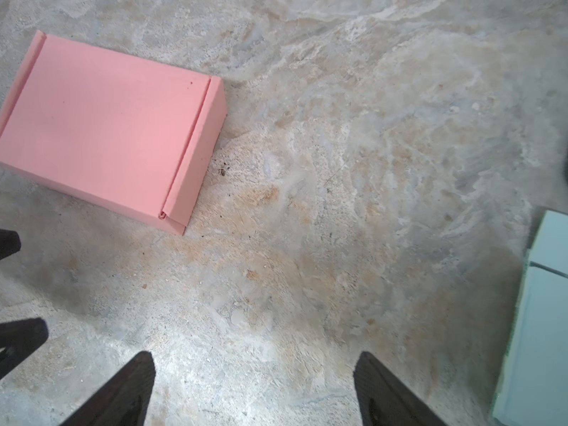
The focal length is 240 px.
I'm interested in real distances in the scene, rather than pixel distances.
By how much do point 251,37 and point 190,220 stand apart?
16.8 centimetres

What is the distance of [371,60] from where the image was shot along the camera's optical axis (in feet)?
0.75

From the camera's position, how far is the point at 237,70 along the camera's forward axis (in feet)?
0.73

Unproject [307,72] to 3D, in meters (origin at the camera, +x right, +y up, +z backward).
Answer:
(0.018, 0.114, -0.224)

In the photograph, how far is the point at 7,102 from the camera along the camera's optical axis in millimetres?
160

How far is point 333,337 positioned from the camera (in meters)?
0.18

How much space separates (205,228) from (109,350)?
0.12 meters

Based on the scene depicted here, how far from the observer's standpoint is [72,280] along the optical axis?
0.17 meters

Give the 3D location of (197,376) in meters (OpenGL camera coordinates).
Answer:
(-0.066, -0.116, -0.167)

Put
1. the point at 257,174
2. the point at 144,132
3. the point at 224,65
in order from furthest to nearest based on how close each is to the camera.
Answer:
1. the point at 224,65
2. the point at 257,174
3. the point at 144,132

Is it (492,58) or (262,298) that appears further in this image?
(492,58)

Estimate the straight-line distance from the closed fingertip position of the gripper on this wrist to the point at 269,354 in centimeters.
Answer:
9.4

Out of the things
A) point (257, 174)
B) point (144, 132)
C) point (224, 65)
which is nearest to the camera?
point (144, 132)

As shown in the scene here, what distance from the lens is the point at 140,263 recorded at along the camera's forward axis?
0.18 m

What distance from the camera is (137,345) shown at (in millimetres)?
168

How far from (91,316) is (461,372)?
0.28 metres

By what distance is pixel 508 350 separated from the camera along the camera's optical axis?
0.600ft

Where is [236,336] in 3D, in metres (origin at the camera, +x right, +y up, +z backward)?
(-0.037, -0.088, -0.175)

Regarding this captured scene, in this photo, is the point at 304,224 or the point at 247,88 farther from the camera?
the point at 247,88

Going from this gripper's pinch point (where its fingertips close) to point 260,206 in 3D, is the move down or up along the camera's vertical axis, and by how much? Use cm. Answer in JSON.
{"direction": "up", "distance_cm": 6.1}

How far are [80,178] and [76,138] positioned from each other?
0.097 feet

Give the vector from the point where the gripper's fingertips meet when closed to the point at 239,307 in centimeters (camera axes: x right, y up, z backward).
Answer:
(-2.1, -1.3, -9.0)

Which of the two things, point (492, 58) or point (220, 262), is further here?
point (492, 58)

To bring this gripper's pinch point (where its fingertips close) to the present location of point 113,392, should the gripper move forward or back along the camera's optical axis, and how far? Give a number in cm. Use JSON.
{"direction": "back", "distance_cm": 2.7}

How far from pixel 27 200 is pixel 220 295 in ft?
0.65

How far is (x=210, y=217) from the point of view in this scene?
19.2cm

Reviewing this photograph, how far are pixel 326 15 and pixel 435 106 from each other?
122mm
